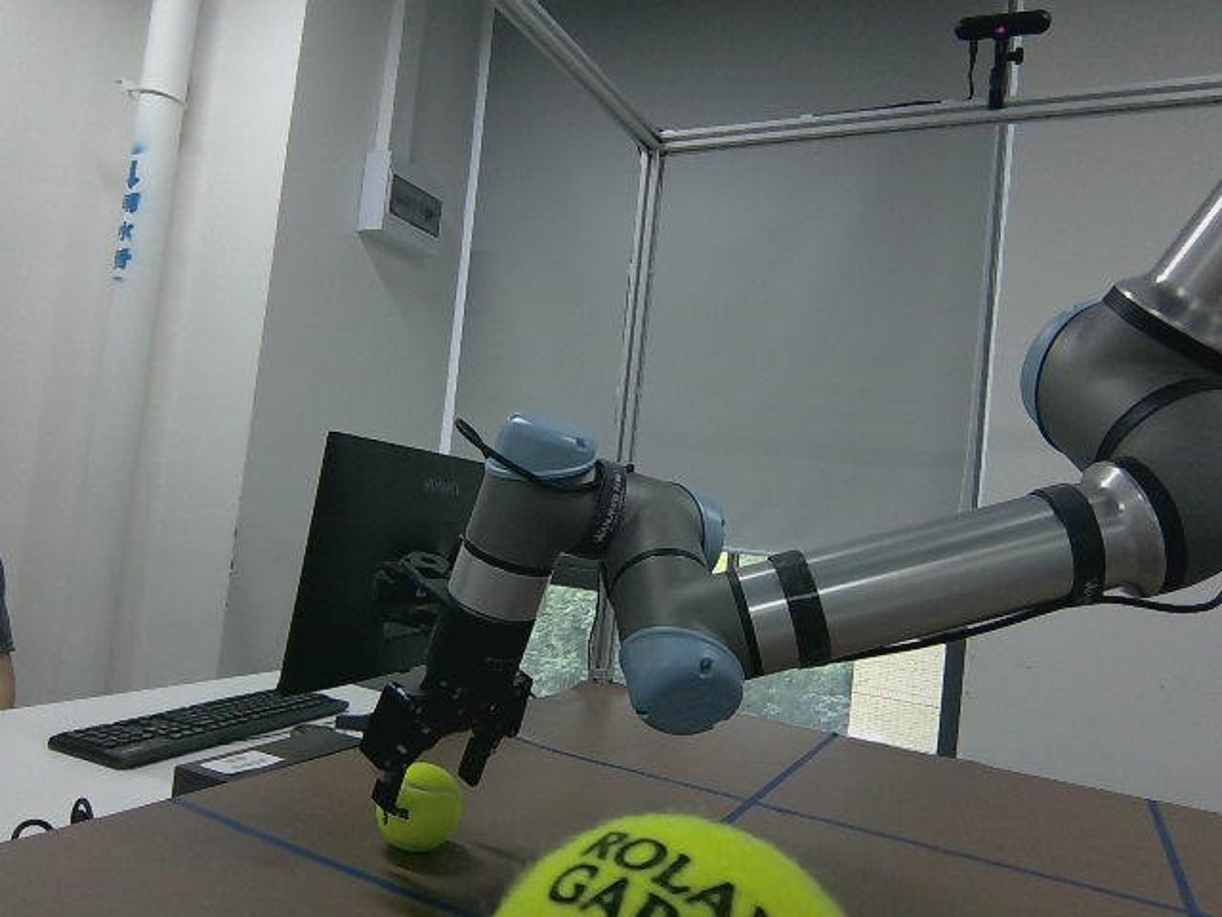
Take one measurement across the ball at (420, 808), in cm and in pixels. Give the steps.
Real size: about 5.6 cm
Edge pixels: (399, 790), (451, 835)
Size in the image = sqrt((451 - 399)^2 + (835 - 790)^2) = 69 px
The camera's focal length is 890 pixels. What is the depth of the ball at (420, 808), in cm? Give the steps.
Distance from the camera = focal length * real size / size in the image = 890 * 5.6 / 69 = 72.2 cm
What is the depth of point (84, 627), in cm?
239.8
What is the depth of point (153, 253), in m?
2.443
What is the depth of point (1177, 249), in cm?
60.6
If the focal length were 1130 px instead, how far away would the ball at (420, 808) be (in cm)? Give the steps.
Distance from the camera = focal length * real size / size in the image = 1130 * 5.6 / 69 = 91.7 cm
